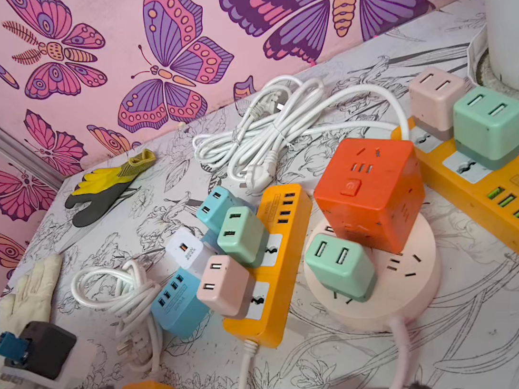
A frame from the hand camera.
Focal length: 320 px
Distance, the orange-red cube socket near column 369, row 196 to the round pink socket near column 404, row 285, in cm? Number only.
7.0

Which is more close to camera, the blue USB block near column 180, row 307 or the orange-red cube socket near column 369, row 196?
orange-red cube socket

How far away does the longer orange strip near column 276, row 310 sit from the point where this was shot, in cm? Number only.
29.3

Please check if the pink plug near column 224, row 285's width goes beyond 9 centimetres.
No.

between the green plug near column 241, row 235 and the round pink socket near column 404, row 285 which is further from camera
green plug

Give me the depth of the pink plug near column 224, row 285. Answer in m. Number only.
0.273

